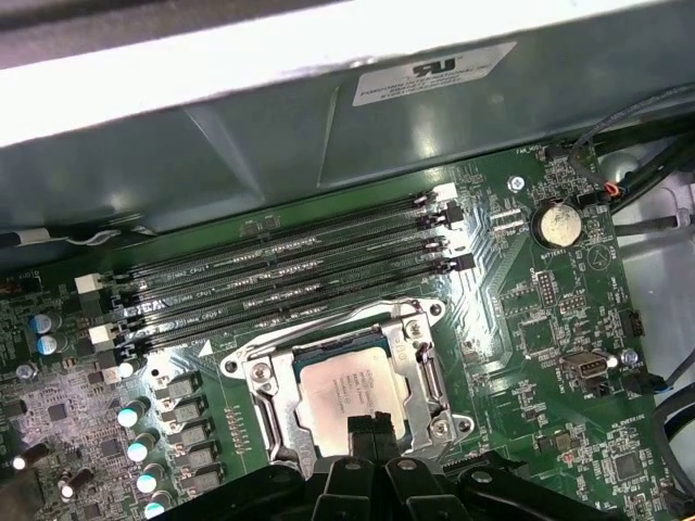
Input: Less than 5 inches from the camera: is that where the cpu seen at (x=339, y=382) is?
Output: No
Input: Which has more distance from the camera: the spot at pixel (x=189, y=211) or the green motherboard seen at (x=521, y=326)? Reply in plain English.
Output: It's the green motherboard seen at (x=521, y=326).
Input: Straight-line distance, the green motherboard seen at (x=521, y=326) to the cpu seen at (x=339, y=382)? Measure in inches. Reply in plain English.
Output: Straight line: 3.5 inches.
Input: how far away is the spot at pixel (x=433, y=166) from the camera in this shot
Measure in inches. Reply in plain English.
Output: That's 7.6 inches.
